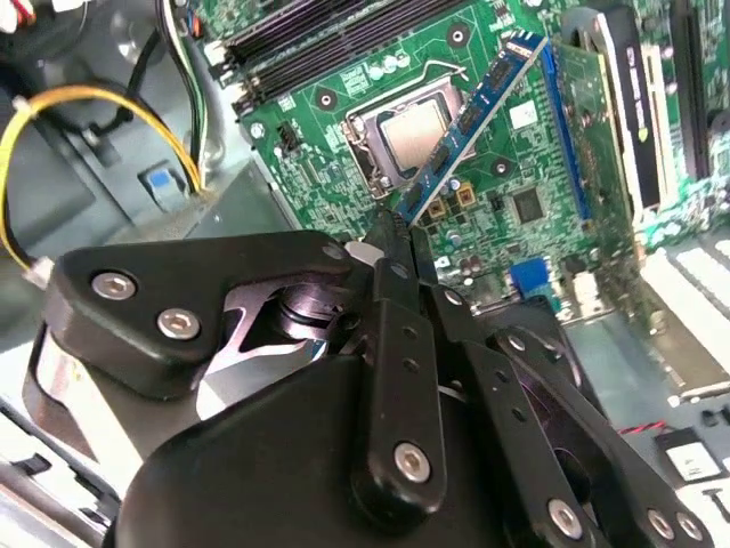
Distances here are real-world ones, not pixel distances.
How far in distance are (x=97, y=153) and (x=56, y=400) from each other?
24.7cm

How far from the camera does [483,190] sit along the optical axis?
0.882 ft

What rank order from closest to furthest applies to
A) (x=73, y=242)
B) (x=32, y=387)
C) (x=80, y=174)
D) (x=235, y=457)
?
(x=235, y=457) < (x=32, y=387) < (x=73, y=242) < (x=80, y=174)

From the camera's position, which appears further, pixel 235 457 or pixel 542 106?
pixel 542 106

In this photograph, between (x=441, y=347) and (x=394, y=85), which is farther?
(x=394, y=85)

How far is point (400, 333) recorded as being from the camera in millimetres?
93

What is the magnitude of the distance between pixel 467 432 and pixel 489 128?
204mm

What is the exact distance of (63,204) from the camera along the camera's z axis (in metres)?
0.255

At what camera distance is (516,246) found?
11.23 inches

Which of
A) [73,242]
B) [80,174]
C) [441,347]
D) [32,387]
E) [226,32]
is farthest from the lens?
[80,174]

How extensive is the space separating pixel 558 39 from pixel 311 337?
7.99 inches

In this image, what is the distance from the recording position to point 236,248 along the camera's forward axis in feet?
0.327

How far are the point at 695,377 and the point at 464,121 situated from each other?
0.513 ft

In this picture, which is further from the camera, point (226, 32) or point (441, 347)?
point (226, 32)

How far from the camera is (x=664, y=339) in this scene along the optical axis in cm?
22.8

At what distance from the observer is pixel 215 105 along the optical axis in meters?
0.260

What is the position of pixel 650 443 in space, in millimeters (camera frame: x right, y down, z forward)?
(116, 70, 180)

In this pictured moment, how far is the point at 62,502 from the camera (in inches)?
7.50

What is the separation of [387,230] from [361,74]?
123 mm

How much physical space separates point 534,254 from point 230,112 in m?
0.205

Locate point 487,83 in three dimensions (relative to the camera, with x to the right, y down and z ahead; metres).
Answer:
(0.047, -0.070, 0.170)

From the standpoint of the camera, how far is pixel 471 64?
23.3 centimetres

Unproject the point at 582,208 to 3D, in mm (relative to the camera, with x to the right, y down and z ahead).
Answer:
(127, -36, 262)
